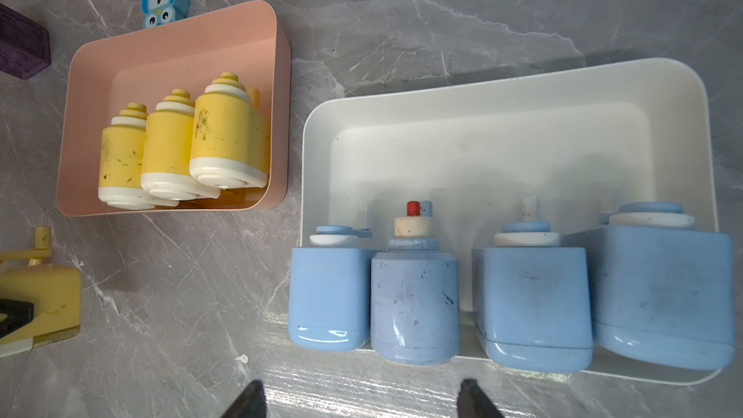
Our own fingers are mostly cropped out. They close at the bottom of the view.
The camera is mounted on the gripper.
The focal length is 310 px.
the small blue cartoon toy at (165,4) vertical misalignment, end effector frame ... 13.7 centimetres up.
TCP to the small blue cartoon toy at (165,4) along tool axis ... 35.7 centimetres.
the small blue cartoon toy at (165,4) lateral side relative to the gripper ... Left.
